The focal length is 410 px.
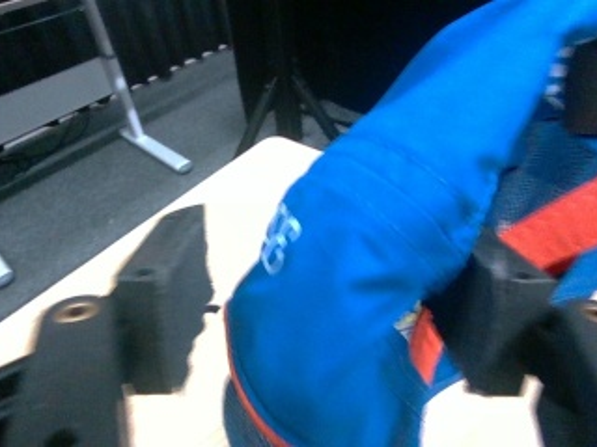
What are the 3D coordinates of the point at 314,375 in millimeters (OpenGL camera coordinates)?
(3, -25, -68)

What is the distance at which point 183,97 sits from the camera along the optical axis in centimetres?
210.5

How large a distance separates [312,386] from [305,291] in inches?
0.62

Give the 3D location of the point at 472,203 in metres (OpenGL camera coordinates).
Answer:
(0.033, 0.004, -0.079)

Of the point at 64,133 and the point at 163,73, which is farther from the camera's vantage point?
the point at 163,73

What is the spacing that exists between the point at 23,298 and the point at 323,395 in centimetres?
144.6

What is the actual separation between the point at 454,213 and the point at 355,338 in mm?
31

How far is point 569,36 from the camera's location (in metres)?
0.071

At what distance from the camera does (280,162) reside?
589 mm

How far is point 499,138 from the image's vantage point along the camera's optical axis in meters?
0.077

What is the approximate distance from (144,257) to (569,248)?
8.8 cm

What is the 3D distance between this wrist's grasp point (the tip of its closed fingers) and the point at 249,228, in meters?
0.388

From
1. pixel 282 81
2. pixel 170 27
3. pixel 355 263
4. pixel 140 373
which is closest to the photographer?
pixel 355 263

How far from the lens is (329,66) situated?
4.919 ft

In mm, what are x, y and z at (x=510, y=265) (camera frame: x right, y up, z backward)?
(42, -8, -83)

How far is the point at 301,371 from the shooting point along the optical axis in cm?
6.8

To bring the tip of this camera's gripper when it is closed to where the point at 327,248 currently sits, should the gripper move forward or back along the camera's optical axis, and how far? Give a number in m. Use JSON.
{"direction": "back", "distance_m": 0.046}

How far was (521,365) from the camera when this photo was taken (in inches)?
3.36

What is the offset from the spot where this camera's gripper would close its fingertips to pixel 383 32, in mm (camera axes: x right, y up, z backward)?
(262, 611, -1176)

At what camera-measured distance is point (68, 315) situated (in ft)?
0.263

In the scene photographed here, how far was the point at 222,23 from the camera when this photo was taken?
7.914ft

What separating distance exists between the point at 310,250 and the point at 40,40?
2.093 m

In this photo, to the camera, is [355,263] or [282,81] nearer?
[355,263]

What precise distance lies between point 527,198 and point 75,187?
1.817 meters

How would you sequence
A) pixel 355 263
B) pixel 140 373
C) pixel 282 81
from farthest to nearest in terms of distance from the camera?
pixel 282 81, pixel 140 373, pixel 355 263

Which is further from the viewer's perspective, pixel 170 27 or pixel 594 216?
pixel 170 27

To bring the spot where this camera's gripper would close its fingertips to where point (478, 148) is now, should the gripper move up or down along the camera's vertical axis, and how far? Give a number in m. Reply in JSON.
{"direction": "up", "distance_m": 0.022}
